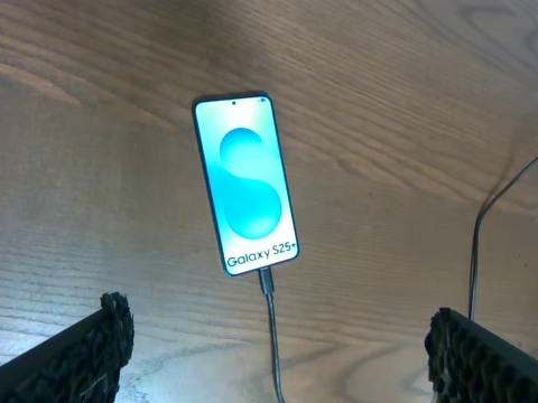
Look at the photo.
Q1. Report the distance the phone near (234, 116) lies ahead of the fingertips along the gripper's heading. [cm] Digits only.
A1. 25.4

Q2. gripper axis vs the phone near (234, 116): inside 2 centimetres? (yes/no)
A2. No.

